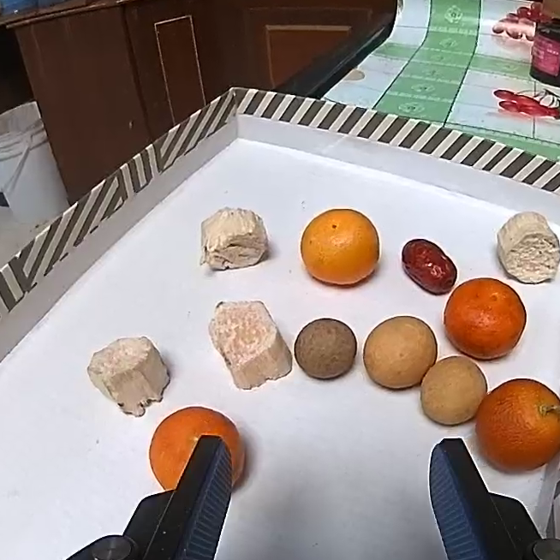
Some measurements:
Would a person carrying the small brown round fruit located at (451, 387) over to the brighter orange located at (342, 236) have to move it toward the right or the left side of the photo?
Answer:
left
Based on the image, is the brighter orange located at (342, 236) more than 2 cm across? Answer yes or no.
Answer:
yes
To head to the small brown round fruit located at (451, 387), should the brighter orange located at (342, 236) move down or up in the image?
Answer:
down
